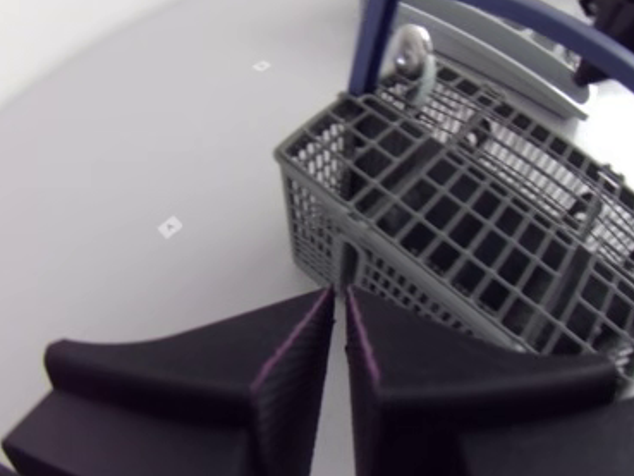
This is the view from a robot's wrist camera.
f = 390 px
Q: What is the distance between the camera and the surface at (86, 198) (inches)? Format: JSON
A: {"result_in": 12.9}
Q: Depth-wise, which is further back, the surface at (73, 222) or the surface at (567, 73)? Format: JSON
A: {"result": "surface at (567, 73)"}
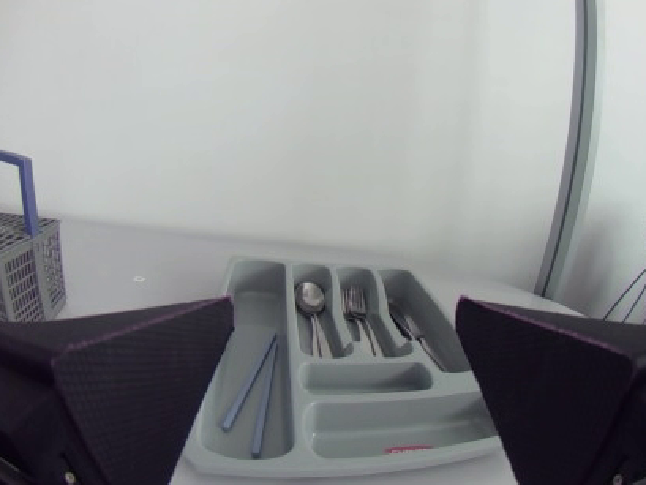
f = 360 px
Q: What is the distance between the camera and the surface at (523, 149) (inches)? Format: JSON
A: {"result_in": 31.1}
